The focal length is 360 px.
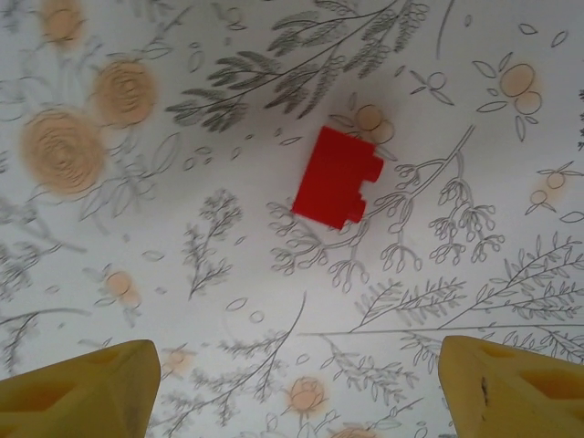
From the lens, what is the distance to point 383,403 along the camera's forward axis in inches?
6.81

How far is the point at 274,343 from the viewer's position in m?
0.171

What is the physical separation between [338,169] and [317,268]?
0.176 ft

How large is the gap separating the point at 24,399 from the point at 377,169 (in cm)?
11.2

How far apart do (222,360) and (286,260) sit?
6.3cm

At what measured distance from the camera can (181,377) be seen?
18.0 cm

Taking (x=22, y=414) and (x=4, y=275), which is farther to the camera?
(x=4, y=275)

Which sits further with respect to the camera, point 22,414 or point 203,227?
point 203,227

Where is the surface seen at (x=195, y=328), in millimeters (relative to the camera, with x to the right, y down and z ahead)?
(-48, 53, 173)

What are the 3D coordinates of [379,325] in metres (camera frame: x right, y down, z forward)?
(0.039, 0.049, 0.164)

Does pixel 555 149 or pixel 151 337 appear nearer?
pixel 555 149

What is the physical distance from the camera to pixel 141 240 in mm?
166

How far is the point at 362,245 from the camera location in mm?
157

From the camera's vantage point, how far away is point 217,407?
0.598 ft

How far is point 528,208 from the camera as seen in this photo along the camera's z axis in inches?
5.79

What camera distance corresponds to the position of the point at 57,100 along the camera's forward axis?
6.10 inches

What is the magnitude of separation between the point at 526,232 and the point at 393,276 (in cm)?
5.8
